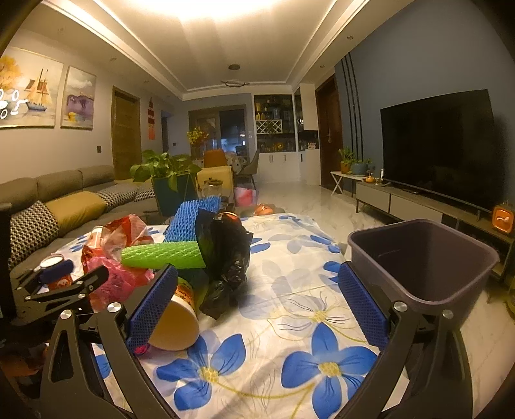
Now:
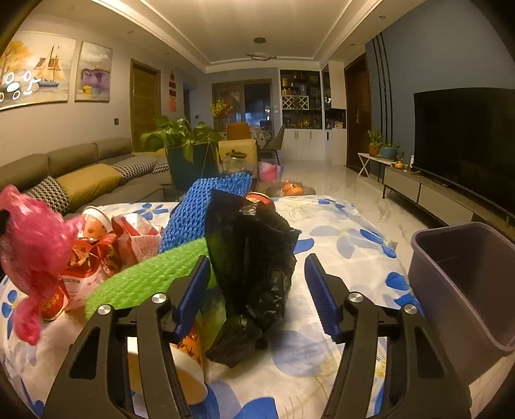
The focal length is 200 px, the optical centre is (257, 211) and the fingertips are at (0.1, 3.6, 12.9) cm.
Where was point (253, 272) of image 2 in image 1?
[223, 255]
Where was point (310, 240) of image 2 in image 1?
[268, 243]
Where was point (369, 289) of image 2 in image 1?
[308, 270]
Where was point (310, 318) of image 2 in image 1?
[263, 287]
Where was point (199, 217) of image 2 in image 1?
[187, 227]
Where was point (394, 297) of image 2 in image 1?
[329, 276]
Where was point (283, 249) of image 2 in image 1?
[241, 241]
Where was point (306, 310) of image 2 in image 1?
[261, 283]
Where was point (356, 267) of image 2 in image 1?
[300, 258]
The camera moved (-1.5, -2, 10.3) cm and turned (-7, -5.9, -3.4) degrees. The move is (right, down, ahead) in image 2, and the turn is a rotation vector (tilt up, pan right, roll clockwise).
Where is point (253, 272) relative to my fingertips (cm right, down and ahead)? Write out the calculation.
Match in image 1: (223, 255)
Lens distortion: small
Without the rotation = (223, 255) rotated by (7, 5.9, 3.4) degrees = (243, 228)
Parallax in y = 228 − 272 = -44 px
Pixels from centre = 228 − 211 = 17 px
Depth = (focal length × move down − pixels from centre × move ahead) ÷ parallax = (200 × (-2) − 17 × 10.3) ÷ (-44) = (-400 − 175.1) ÷ (-44) = -575.1 ÷ (-44) = 13.1 cm
Right of the camera = (x − centre x) × depth ÷ focal length = (253 − 257) × 13.1 ÷ 200 = -0.3 cm
Down from the camera = (y − centre y) × depth ÷ focal length = (272 − 211) × 13.1 ÷ 200 = 4.0 cm
Offset = (right, down, depth) − fingertips = (-0.3, 4.0, 13.1) − (0.1, 3.6, 12.9) = (-0.4, 0.4, 0.2) cm
Is that point where the fingertips would close? yes
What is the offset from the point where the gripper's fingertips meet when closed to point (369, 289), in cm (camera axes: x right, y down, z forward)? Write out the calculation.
Match in image 1: (308, 270)
Lens distortion: too large to triangulate
Depth by eye ≈ 16.7 cm
Right of the camera ≈ 11.3 cm
Down from the camera ≈ 7.8 cm
Offset = (right, down, depth) − fingertips = (11.3, 7.8, 16.7) − (0.1, 3.6, 12.9) = (11.2, 4.2, 3.8) cm
Is that point where the fingertips would close? no
